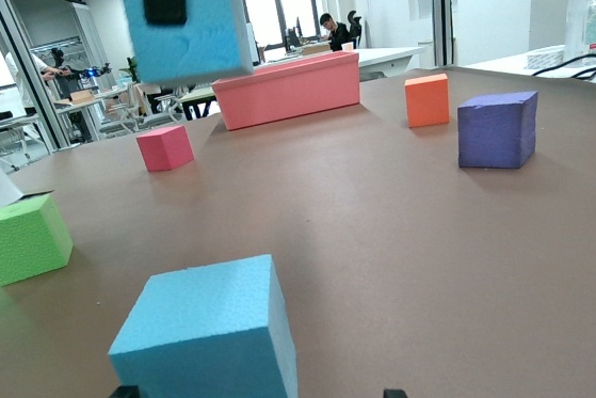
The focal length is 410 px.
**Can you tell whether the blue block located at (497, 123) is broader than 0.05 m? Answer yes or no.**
yes

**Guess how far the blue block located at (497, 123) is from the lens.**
0.385 m

